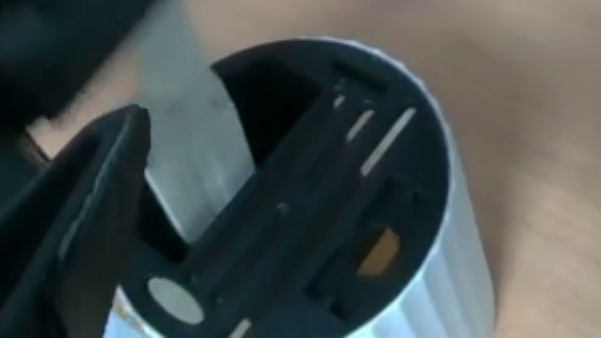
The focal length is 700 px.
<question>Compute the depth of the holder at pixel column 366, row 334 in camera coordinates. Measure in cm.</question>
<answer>around 26.6 centimetres</answer>
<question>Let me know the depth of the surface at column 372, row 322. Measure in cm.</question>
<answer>around 26.2 centimetres</answer>
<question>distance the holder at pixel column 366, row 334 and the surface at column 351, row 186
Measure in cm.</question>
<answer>around 5.8 centimetres</answer>
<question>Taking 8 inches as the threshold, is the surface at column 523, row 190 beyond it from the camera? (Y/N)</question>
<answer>Y</answer>
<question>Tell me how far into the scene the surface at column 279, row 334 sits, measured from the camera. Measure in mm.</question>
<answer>around 266 millimetres</answer>
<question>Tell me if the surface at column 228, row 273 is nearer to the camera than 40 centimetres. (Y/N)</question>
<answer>Y</answer>
